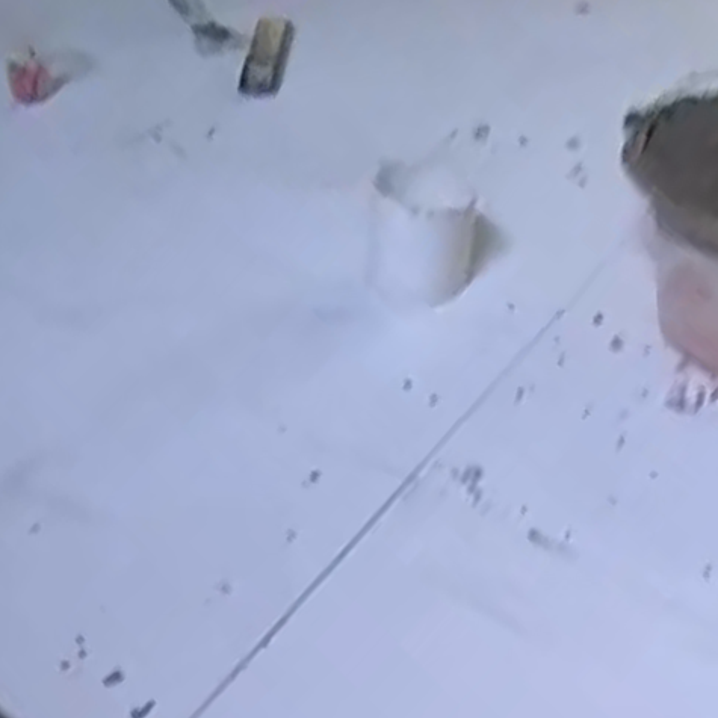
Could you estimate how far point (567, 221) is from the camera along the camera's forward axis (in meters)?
1.07

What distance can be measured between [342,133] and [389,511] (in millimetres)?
530

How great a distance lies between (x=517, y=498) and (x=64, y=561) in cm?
30.9

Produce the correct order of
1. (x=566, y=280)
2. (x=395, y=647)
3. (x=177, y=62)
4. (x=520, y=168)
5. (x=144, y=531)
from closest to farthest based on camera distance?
(x=395, y=647)
(x=144, y=531)
(x=566, y=280)
(x=520, y=168)
(x=177, y=62)

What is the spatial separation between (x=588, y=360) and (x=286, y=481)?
275 millimetres

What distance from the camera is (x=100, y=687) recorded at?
66.9 centimetres

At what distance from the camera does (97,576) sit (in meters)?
0.73

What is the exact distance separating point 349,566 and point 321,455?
109 mm

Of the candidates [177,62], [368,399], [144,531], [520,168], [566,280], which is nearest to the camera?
[144,531]

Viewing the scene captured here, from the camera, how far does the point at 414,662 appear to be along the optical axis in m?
0.68

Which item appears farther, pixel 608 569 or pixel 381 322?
pixel 381 322

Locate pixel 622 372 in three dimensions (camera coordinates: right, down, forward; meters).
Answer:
(0.209, 0.011, 0.906)

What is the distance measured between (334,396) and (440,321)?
5.22 inches

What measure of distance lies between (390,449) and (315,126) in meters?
0.49

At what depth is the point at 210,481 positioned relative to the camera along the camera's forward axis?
80.5 cm

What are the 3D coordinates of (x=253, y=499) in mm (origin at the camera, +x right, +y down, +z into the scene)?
(-73, 97, 787)

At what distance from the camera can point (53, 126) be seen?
4.014 feet

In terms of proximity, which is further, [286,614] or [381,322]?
[381,322]

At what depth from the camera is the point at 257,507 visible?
781 mm

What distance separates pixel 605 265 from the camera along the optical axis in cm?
100.6

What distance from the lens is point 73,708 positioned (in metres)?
0.66

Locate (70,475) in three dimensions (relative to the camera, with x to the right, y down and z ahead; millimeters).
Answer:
(-203, 82, 804)
